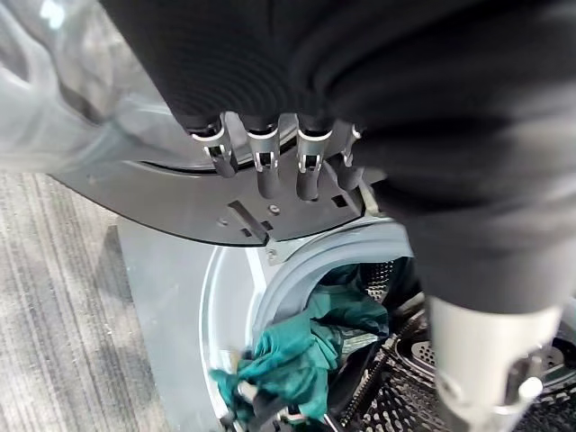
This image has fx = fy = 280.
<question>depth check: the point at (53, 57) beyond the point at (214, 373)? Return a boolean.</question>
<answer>False</answer>
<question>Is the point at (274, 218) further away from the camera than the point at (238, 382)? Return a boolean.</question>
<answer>False</answer>
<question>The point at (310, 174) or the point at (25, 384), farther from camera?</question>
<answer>The point at (25, 384).</answer>
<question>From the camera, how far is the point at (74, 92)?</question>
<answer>170 millimeters.</answer>
